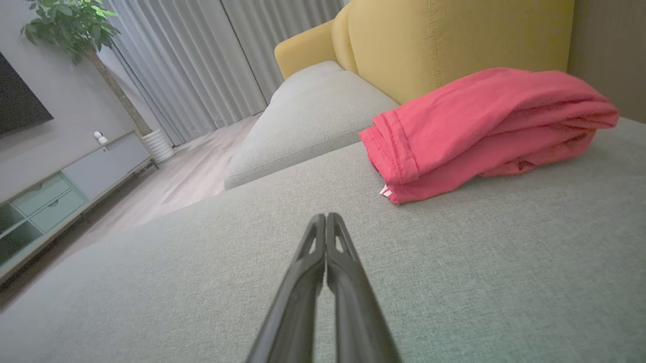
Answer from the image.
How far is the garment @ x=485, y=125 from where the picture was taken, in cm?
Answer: 21.7 centimetres
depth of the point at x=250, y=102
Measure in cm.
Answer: 368.4 centimetres
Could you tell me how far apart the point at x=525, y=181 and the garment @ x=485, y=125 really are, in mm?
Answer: 66 millimetres
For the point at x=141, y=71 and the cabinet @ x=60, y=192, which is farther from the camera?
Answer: the point at x=141, y=71
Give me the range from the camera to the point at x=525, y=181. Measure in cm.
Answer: 22.6 centimetres
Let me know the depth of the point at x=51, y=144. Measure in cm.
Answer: 216.2 centimetres
